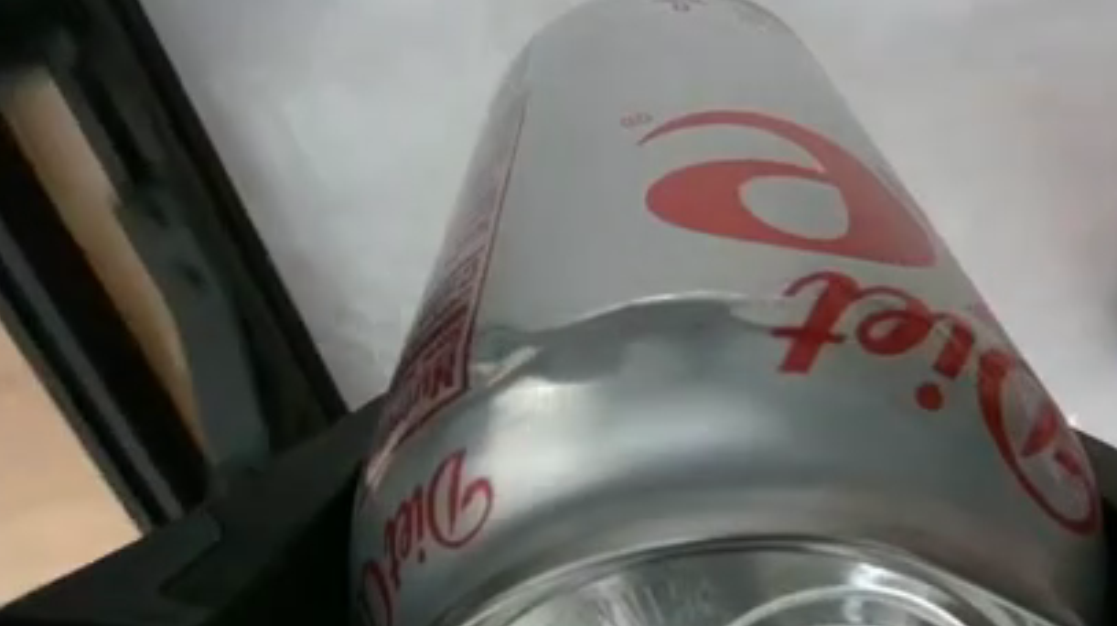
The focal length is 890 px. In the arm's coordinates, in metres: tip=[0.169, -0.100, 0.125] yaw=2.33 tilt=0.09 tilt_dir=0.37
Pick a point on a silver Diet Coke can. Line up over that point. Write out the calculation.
Silver Diet Coke can: pixel (731, 503)
Where the gripper would land: (641, 131)
Offset right in the image ~ 0.001 m
Offset up in the image ~ 0.025 m (measured parallel to the ground, though from here the point appears below the landing spot)
Image right, in the arm's axes = (cos(yaw), sin(yaw)) = (cos(2.33), sin(2.33)) = (-0.688, 0.725)
Image up, in the arm's axes = (-sin(yaw), cos(yaw)) = (-0.725, -0.688)
Move = offset right * image right + offset up * image up = 0.001 * (-0.688, 0.725) + 0.025 * (-0.725, -0.688) = (-0.019, -0.016) m
Target = tip + move = (0.169, -0.100) + (-0.019, -0.016) = (0.150, -0.116) m
Length of the move = sqrt((-0.019)**2 + (-0.016)**2) = 0.025 m
Lined up already (within 0.02 m)? 0.025 >= 0.02, so no
